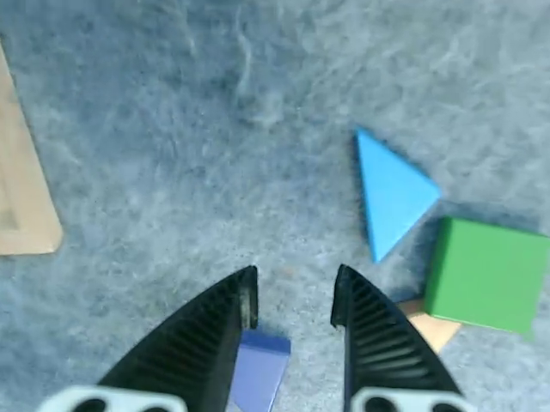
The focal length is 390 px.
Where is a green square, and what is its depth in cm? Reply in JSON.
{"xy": [486, 272], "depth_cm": 13.1}
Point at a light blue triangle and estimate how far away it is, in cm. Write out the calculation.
Pixel: (390, 192)
Edges: (364, 195), (437, 187)
Apparent span = √((437 − 364)² + (195 − 187)²) = 73 px
Real span ≈ 2.3 cm
Depth = focal length × real span / apparent span = 390 × 2.3 / 73 = 12.3 cm
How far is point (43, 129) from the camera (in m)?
0.128
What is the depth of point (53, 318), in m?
0.159
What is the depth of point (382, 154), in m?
0.121
